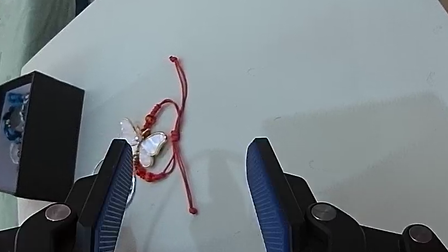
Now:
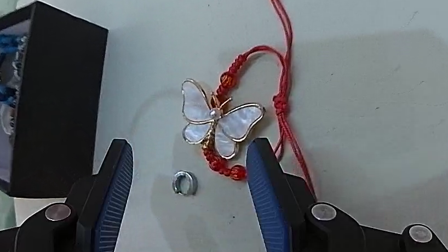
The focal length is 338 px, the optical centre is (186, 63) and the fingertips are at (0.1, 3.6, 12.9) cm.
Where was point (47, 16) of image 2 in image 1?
[44, 83]
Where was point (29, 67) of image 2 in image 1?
[31, 114]
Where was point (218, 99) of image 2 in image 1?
[143, 130]
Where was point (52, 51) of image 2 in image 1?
[46, 105]
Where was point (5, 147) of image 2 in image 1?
[13, 173]
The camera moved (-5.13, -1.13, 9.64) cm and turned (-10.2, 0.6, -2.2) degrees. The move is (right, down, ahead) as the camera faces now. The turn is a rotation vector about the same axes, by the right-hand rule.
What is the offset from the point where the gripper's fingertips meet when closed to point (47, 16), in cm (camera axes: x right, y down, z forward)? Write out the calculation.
In image 1: (44, 83)
Lens distortion: too large to triangulate
Depth by eye ≈ 18.7 cm
Right of the camera ≈ -8.2 cm
Down from the camera ≈ -2.8 cm
Offset = (right, down, depth) - fingertips = (-8.2, -2.8, 18.7) - (0.1, 3.6, 12.9) = (-8.3, -6.4, 5.8) cm
Would the fingertips close on that exact spot? no
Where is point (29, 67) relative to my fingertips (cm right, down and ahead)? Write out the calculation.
In image 1: (31, 114)
Lens distortion: too large to triangulate
Depth by eye ≈ 17.5 cm
Right of the camera ≈ -8.8 cm
Down from the camera ≈ 0.2 cm
Offset = (right, down, depth) - fingertips = (-8.8, 0.2, 17.5) - (0.1, 3.6, 12.9) = (-8.9, -3.4, 4.6) cm
Would the fingertips close on that exact spot? no
